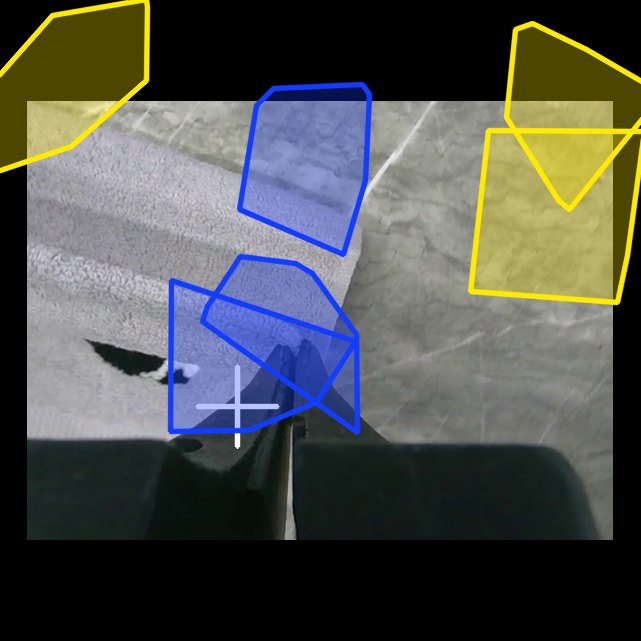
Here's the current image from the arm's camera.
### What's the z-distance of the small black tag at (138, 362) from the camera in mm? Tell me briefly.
Roughly 201 mm.

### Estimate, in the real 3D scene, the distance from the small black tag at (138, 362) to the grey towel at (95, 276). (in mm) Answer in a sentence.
I'd say 39 mm.

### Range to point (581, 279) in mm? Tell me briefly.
Somewhere near 232 mm.

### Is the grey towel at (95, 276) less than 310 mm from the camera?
Yes

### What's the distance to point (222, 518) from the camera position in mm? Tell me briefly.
Maybe 52 mm.

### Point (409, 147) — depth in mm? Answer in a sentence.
Point (409, 147) sits about 213 mm away.

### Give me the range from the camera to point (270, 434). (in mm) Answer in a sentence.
I'd estimate 83 mm.

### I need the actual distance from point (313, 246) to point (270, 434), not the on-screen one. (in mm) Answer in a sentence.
It comes to 128 mm.

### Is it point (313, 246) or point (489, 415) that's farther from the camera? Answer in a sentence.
Point (489, 415) is the more distant one.

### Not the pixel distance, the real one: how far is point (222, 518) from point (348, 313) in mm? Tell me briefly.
Estimated: 171 mm.

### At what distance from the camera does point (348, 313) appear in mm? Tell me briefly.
220 mm, roughly.

